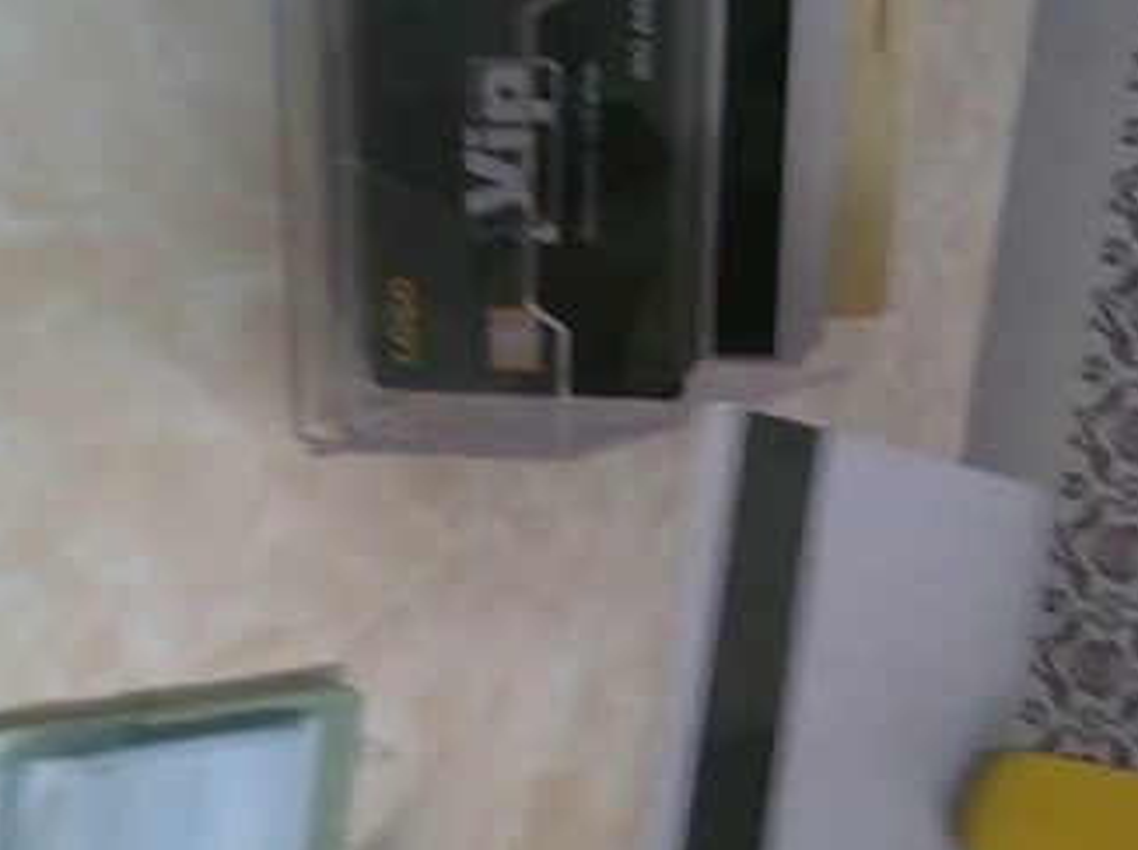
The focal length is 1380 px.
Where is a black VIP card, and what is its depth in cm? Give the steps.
Location: (530, 71)
Edge pixels: (355, 132), (694, 141)
Size in the image = sqrt((694 - 355)^2 + (141 - 132)^2) = 339 px
Real size: about 5.9 cm
Distance = focal length * real size / size in the image = 1380 * 5.9 / 339 = 24.0 cm
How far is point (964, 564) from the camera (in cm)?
18.9
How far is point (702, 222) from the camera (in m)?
0.250
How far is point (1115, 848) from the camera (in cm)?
17.5
